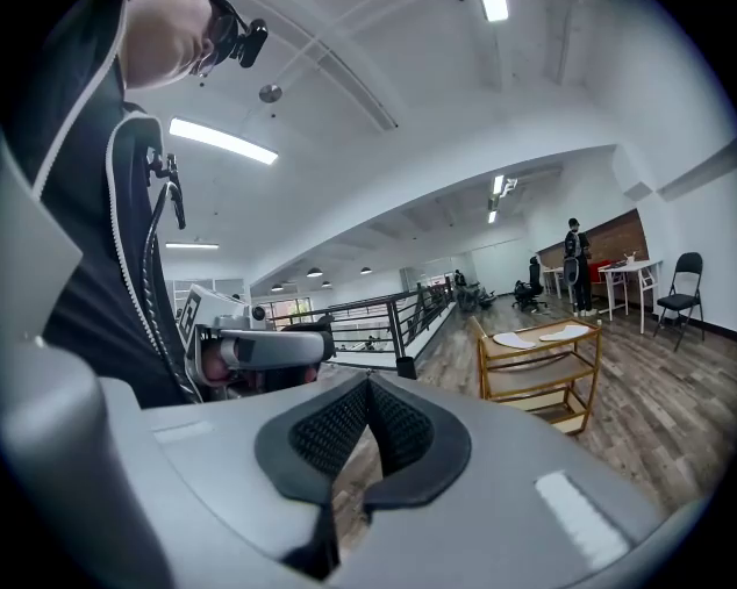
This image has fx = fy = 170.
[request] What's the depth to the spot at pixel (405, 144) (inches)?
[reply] 77.5 in
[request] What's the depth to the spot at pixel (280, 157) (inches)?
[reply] 89.9 in
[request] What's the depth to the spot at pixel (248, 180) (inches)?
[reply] 101.2 in
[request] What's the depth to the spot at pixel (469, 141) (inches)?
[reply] 59.1 in
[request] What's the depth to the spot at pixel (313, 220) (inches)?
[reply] 122.1 in
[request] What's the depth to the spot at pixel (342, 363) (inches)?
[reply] 111.7 in
